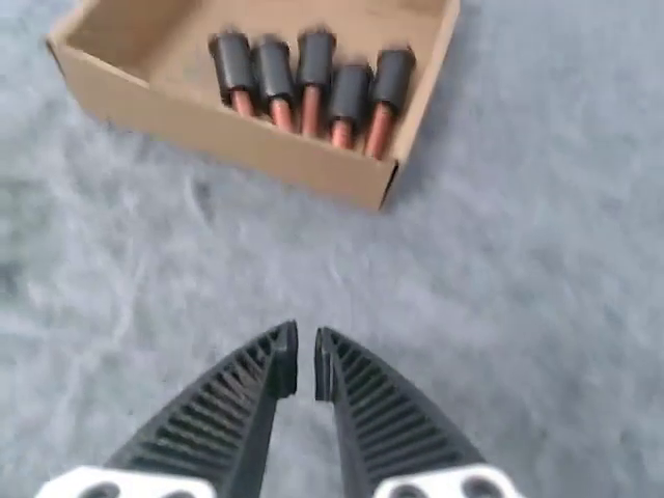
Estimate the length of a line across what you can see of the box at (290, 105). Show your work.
Real span ≈ 15.9 cm
Edges: (80, 105), (429, 105)
Span in the image = 429 − 80 = 349 px
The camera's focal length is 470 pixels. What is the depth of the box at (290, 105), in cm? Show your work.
Distance = focal length × real span ÷ span in the image = 470 × 15.9 ÷ 349 = 21.4 cm
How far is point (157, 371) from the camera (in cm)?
16.9
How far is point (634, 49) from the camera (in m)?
0.286
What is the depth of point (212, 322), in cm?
18.0
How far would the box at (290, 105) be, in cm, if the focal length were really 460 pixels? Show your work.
Distance = focal length × real span ÷ span in the image = 460 × 15.9 ÷ 349 = 21.0 cm
